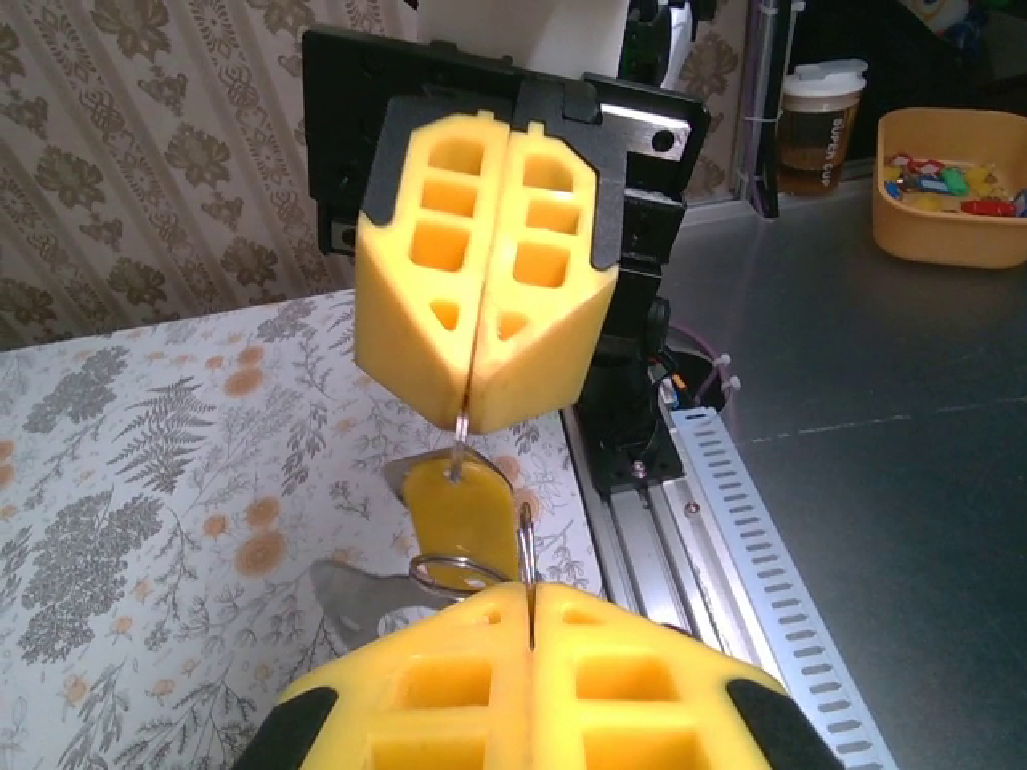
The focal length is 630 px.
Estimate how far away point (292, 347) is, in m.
0.67
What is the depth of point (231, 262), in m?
0.77
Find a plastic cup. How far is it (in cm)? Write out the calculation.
Position in the image: (822, 92)
Edge pixels: (779, 121), (850, 130)
Apparent size = √((850 − 779)² + (130 − 121)²) = 72 px
True size ≈ 8.2 cm
Depth = focal length × true size ÷ apparent size = 630 × 8.2 ÷ 72 = 71.8 cm
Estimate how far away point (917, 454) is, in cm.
48.4
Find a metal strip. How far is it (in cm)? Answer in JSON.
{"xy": [811, 664], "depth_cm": 38.4}
